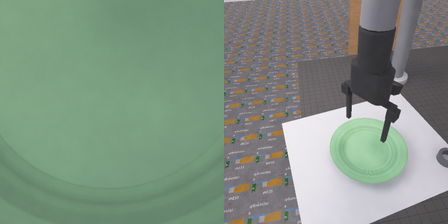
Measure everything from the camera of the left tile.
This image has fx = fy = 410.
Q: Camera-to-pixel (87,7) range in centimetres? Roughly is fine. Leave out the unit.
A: 16
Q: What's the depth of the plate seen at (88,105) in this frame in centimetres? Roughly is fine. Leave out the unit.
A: 18
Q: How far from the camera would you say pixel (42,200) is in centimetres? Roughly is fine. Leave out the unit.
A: 19
